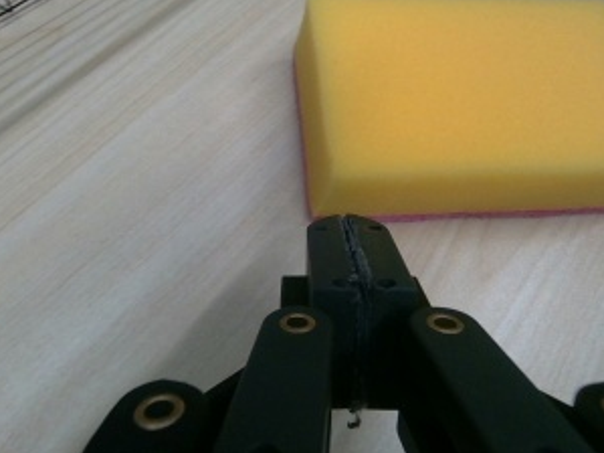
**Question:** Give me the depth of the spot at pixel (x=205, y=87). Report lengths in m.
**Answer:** 0.154 metres

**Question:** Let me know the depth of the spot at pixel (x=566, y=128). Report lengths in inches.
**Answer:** 5.1 inches

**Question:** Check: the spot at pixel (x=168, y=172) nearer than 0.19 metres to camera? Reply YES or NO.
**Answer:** YES

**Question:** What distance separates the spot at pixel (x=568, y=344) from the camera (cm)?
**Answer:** 13.3 centimetres

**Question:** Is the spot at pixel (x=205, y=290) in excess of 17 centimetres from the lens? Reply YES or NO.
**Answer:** NO

